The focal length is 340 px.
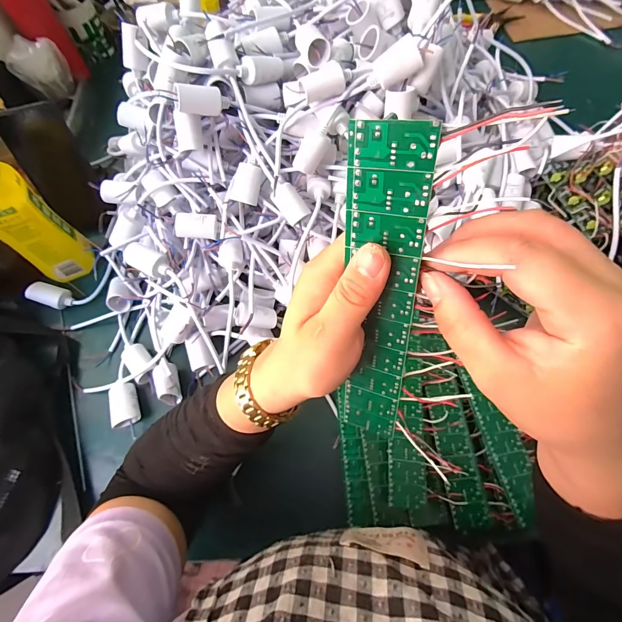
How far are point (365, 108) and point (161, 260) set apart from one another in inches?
11.00

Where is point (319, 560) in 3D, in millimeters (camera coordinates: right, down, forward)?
(5, 160, 243)

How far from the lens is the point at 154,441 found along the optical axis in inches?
11.73

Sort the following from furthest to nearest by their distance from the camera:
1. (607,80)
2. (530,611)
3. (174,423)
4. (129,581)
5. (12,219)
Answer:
1. (607,80)
2. (530,611)
3. (12,219)
4. (174,423)
5. (129,581)

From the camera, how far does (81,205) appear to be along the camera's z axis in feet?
1.668

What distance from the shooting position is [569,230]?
146 mm

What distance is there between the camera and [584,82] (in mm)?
883

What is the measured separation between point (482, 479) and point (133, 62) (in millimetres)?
599

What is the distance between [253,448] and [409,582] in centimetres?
13.0

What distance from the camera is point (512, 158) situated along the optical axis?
417 millimetres

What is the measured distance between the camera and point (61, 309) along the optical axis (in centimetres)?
46.8

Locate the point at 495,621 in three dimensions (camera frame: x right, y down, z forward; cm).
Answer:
(10.5, 17.4, 21.7)

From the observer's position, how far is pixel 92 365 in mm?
445

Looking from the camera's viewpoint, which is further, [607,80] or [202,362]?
[607,80]

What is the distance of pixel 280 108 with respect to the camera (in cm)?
37.7

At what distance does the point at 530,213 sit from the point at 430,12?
1.017 ft

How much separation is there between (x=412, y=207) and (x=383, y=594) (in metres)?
0.231

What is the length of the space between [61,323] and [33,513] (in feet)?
0.735

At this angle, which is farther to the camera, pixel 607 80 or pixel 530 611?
pixel 607 80

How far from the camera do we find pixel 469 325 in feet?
0.521

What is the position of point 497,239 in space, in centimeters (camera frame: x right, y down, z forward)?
(7.8, -3.1, 14.3)

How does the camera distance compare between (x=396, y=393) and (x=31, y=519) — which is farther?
(x=31, y=519)

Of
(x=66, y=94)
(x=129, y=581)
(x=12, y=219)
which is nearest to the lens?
(x=129, y=581)
